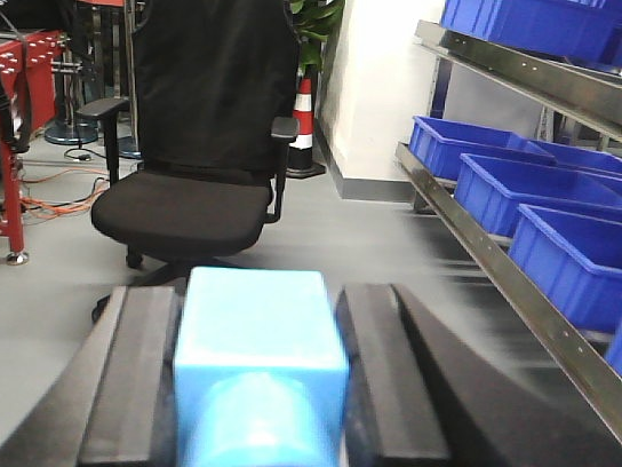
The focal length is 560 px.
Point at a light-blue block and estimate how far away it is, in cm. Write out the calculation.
Position in the image: (258, 353)
Edge pixels: (174, 367), (348, 367)
Size in pixels = 348 − 174 = 174 px
Real size ≈ 2.6 cm
Distance = focal length × real size ÷ size in pixels = 560 × 2.6 ÷ 174 = 8.4 cm
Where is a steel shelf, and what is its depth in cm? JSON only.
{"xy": [484, 232], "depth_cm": 175.5}
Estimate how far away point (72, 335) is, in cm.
172.5
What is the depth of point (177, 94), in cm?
193.0
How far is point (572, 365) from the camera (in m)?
1.303
